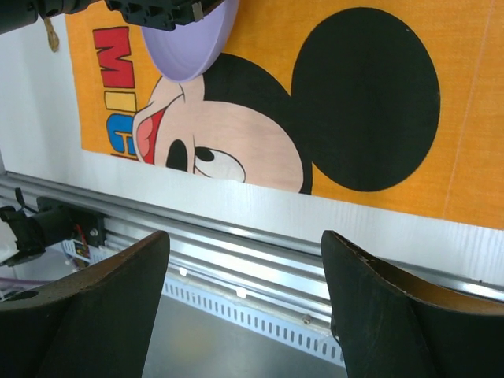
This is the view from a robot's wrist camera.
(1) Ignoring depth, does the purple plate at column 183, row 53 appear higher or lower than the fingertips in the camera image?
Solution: Higher.
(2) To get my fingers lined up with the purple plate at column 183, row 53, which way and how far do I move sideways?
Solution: Left: 7.5cm.
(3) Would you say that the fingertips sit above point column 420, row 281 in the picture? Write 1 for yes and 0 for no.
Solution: 1.
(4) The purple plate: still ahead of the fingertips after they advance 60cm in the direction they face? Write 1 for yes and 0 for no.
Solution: 0
